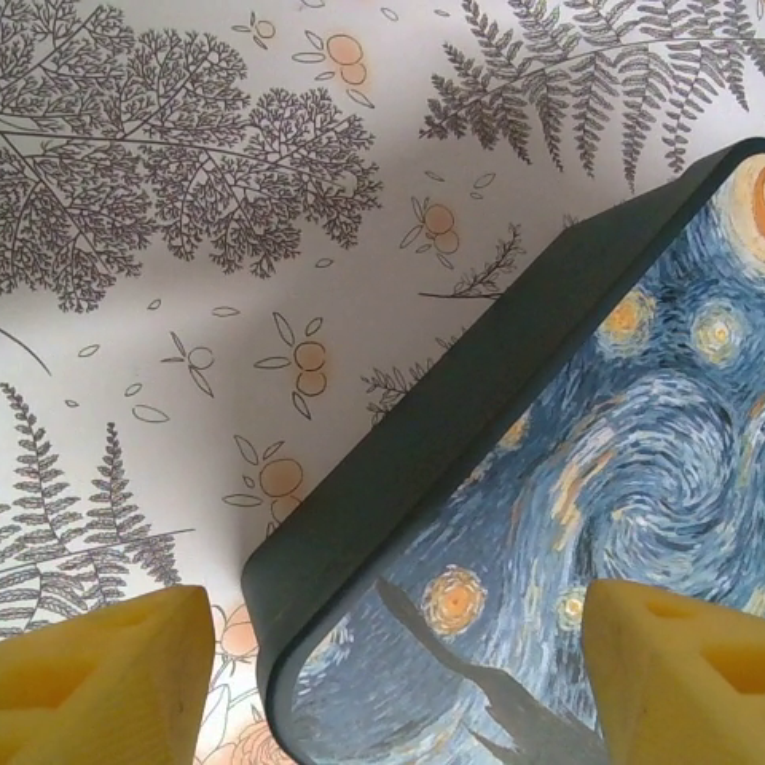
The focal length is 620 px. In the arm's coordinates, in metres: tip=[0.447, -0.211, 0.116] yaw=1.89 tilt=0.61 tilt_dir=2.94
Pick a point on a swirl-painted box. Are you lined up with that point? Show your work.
Swirl-painted box: pixel (662, 415)
Where the gripper would land if lowered vertically: (360, 579)
Error right in the picture ≈ 0.068 m
Error up in the picture ≈ 0.029 m
Picture right, in the arm's axes = (cos(yaw), sin(yaw)) = (cos(1.89), sin(1.89)) = (-0.314, 0.949)
Picture up, in the arm's axes = (-sin(yaw), cos(yaw)) = (-0.949, -0.314)
Move = error right × picture right + error up × picture up = 0.068 × (-0.314, 0.949) + 0.029 × (-0.949, -0.314) = (-0.049, 0.055) m
Goal = tip + move = (0.447, -0.211) + (-0.049, 0.055) = (0.398, -0.156) m
Distance to move = √((-0.049)² + 0.055²) = 0.074 m
Lined up (within 0.02 m)? 0.074 ≥ 0.02, so no
